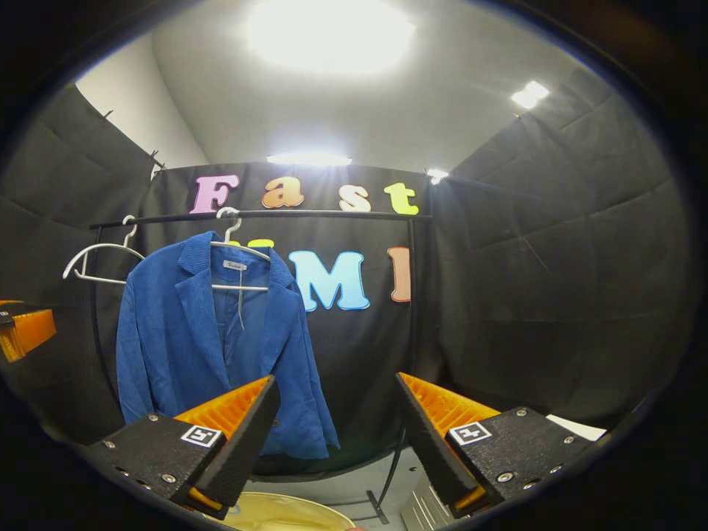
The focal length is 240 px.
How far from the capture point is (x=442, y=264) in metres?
1.136

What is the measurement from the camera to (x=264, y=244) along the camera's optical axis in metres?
1.042

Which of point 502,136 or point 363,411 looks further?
point 363,411

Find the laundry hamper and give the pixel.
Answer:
(276,512)

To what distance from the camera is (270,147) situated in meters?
2.339

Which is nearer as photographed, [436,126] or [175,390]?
[175,390]

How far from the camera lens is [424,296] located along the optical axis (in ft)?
3.695

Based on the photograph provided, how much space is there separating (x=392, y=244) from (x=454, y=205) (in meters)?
0.430

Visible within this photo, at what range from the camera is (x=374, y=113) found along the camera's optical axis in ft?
6.257

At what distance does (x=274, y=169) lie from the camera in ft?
4.060

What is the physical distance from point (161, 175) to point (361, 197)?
1298 mm

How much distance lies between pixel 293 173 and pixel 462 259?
1059 mm

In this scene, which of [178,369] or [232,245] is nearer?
[178,369]

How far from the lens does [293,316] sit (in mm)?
493

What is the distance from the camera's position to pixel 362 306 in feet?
3.315

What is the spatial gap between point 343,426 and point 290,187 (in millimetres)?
1421

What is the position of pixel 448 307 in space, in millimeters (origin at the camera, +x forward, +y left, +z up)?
(1046, -450, -225)

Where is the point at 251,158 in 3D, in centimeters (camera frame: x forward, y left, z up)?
(249.4, 125.4, 153.8)
